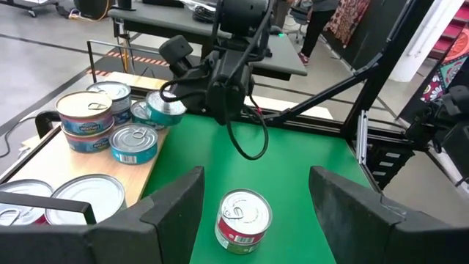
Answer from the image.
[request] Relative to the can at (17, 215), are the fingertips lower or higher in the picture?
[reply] Higher
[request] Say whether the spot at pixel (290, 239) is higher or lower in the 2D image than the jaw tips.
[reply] Lower
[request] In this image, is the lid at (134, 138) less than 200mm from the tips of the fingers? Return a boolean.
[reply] False
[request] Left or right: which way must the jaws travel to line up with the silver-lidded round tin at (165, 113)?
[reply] left
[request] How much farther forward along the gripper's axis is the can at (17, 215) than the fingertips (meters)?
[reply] 0.144
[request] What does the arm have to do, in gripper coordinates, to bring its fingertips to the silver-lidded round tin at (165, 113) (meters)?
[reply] left by 0.158, down by 0.070 and forward by 0.375
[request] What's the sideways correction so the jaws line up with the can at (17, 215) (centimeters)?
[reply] left by 28.4
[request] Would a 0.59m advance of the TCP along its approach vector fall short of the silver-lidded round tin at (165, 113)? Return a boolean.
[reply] False
